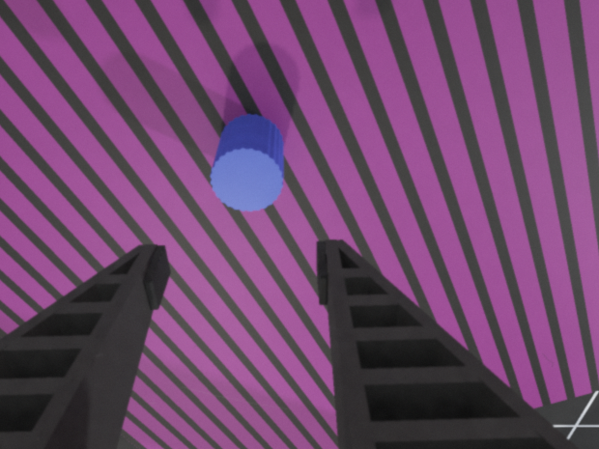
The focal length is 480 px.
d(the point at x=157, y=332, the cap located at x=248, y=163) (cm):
11.4
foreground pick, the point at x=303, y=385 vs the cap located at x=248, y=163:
cap located at x=248, y=163
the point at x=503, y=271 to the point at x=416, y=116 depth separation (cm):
4.1
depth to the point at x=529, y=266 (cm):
20.0
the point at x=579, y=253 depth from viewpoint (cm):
19.7
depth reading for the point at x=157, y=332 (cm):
21.9
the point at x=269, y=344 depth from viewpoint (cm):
22.5
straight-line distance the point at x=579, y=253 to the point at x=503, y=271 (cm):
3.1
